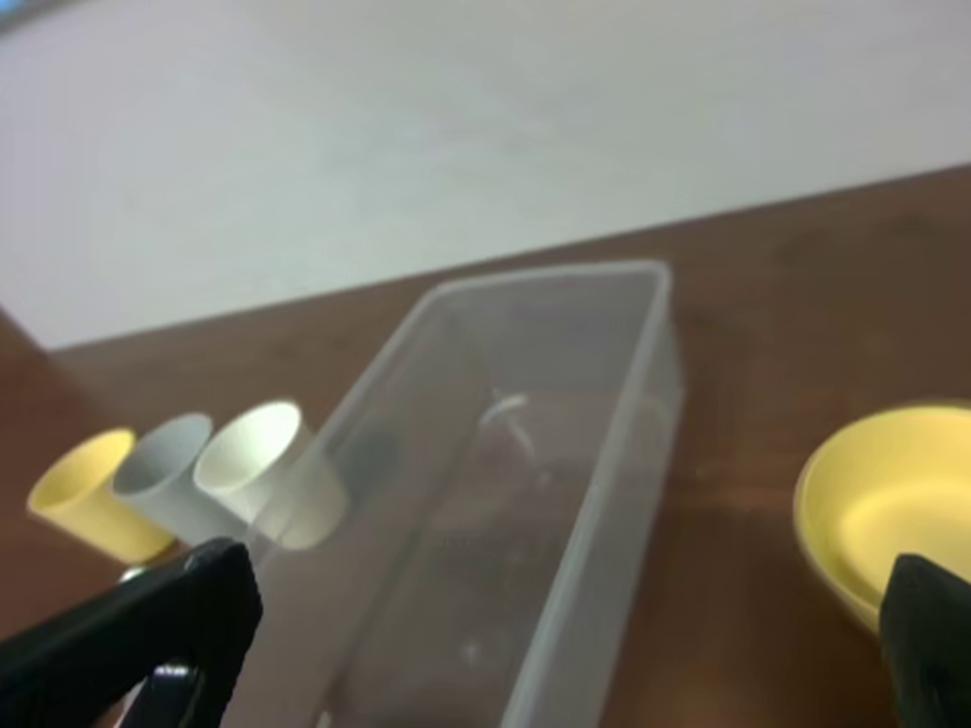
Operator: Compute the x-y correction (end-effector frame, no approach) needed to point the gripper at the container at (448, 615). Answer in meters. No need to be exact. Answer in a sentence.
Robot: Correction is 0.07 m to the left and 0.22 m down.
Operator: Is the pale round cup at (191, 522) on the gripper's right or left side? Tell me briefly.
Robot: Easy: left.
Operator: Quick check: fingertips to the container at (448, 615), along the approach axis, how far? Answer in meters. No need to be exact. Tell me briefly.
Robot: 0.21 m forward.
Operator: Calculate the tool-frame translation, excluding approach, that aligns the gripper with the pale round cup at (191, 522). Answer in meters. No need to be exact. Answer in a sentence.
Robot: To center the pale round cup at (191, 522) on the tool axis, the gripper moves 0.25 m to the left and 0.21 m down.
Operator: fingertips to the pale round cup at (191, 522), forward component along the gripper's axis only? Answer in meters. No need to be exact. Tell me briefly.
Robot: About 0.29 m along the axis.
